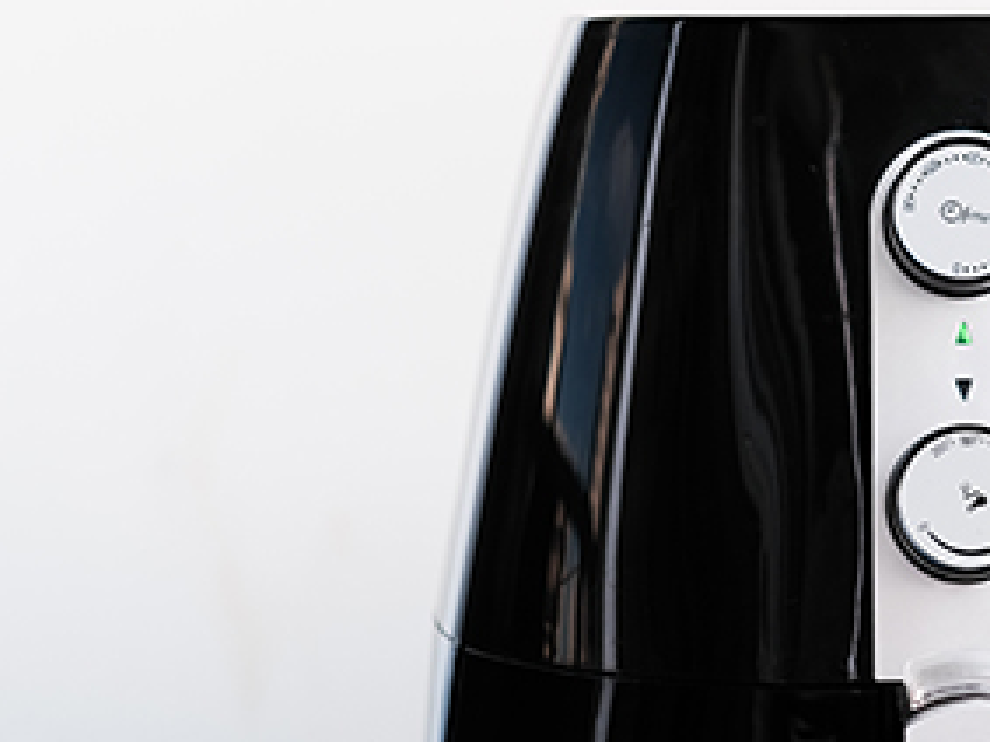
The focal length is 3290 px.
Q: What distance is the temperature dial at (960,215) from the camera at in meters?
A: 0.814 m
